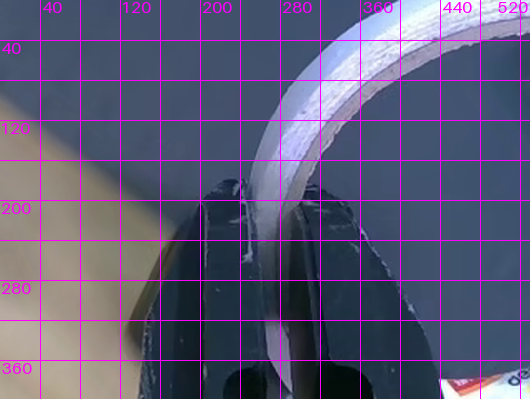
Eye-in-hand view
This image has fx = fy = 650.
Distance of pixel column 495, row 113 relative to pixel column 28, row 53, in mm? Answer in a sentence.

The distance is about 206 mm.

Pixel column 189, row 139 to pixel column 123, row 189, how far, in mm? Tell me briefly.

Looks like 49 mm.

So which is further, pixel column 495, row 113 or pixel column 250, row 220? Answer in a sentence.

Pixel column 495, row 113 sits farther back.

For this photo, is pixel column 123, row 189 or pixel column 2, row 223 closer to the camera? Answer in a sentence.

The closer one is pixel column 2, row 223.

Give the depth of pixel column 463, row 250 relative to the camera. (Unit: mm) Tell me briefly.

About 313 mm.

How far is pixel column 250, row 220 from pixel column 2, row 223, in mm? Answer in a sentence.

They're about 204 mm apart.

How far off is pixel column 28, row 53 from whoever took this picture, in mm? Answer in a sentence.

The camera is 290 mm from pixel column 28, row 53.

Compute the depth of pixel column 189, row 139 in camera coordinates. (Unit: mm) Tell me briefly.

About 302 mm from the camera.

